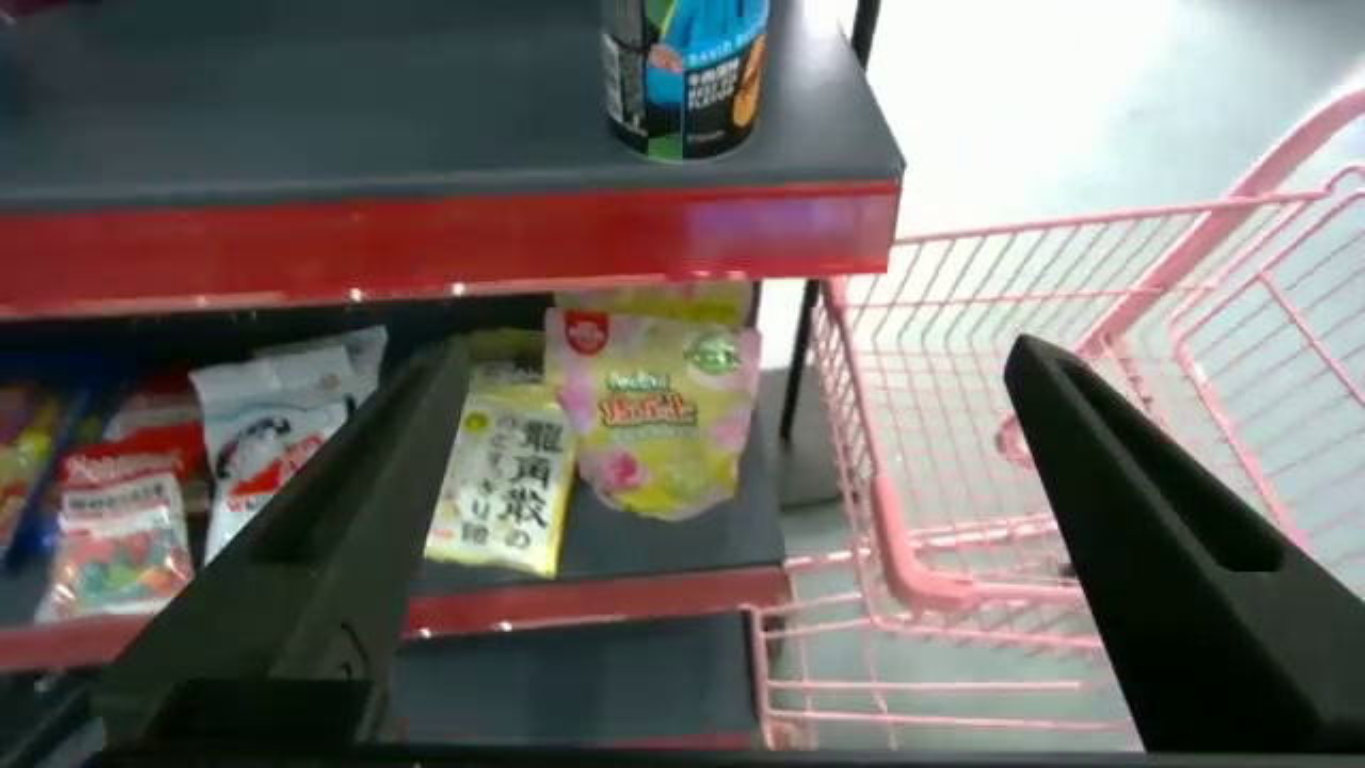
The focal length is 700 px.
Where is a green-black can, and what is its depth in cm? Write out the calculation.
Position in the image: (683, 73)
Edge pixels: (608, 80), (760, 80)
Size in the image = 760 − 608 = 152 px
True size ≈ 5.9 cm
Depth = focal length × true size / size in the image = 700 × 5.9 / 152 = 27.2 cm
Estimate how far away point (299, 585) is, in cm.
7.2
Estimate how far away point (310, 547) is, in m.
0.08
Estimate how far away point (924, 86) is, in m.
2.19
